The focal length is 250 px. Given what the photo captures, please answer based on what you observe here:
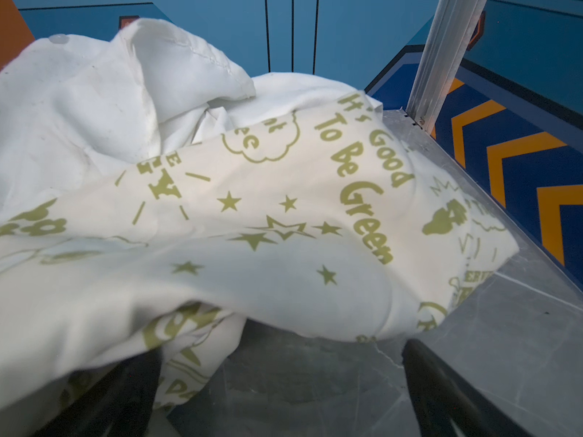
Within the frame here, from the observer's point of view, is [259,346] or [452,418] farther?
[259,346]

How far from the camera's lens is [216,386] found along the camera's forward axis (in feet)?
0.520

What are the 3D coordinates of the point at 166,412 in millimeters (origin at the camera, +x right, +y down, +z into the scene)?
(-69, 100, 135)

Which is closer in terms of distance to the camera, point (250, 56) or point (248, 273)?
point (248, 273)

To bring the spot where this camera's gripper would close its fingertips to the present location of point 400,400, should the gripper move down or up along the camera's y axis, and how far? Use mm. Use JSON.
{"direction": "down", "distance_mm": 57}

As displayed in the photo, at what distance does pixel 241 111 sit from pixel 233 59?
0.267m

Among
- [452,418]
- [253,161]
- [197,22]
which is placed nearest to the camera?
[452,418]

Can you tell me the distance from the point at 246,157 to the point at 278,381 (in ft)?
0.446

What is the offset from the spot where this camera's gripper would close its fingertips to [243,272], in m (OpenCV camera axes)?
(-0.008, -0.034, -0.031)

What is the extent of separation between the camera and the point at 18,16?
0.301m

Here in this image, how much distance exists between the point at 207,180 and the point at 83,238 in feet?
0.157

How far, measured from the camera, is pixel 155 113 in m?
0.126

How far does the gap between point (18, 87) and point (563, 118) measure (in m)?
0.465

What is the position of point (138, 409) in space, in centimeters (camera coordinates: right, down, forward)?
(-5.1, 6.0, 8.1)

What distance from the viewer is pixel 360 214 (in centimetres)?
10.9

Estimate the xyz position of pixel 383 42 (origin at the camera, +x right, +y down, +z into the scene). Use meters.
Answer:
(0.145, -0.261, 0.387)

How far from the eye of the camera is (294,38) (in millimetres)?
365

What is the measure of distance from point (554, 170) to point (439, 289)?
282mm

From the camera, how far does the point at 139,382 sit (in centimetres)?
8.0

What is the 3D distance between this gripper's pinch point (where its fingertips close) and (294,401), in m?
0.083

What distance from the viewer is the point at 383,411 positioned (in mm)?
153

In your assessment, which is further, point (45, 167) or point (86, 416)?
point (45, 167)

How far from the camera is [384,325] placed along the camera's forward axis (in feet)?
0.303

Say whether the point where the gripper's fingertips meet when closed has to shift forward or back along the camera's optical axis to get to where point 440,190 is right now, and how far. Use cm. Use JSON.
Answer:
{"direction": "forward", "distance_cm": 2.0}

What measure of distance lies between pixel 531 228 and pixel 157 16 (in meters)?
0.540

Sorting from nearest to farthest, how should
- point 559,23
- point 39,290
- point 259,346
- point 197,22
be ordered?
point 39,290 → point 259,346 → point 559,23 → point 197,22

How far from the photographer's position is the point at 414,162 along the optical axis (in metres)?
0.119
